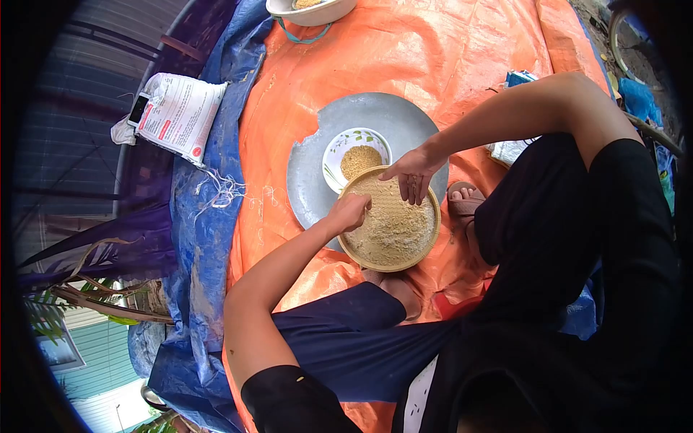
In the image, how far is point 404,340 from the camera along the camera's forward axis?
0.31 metres

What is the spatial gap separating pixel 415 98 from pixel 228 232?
84.6 centimetres

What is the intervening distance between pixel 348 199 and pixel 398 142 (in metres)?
0.28

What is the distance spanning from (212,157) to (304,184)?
579mm

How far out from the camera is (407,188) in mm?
454

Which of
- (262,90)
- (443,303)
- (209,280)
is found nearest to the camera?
(443,303)

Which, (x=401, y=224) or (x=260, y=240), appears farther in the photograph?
(x=260, y=240)

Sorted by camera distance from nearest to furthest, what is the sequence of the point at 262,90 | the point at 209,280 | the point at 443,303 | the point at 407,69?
the point at 443,303, the point at 407,69, the point at 209,280, the point at 262,90

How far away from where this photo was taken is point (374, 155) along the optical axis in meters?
0.65

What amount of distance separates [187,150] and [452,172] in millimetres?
1073

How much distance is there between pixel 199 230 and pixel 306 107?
651 millimetres

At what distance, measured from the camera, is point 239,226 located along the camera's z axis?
0.84 m

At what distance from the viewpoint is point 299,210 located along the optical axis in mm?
689

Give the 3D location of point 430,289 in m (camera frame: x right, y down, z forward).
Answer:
(0.226, 0.237, 0.601)

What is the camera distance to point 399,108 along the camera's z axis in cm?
60.9

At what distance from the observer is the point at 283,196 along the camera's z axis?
73.2 cm

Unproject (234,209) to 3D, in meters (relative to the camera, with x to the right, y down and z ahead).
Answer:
(-0.488, -0.001, 0.811)

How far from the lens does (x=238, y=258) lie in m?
0.80

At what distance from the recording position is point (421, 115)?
0.58 metres

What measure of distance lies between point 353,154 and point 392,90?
258 millimetres

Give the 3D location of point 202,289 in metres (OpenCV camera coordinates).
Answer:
(-0.606, 0.318, 0.688)

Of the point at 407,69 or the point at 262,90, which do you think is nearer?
the point at 407,69

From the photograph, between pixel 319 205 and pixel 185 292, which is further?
pixel 185 292
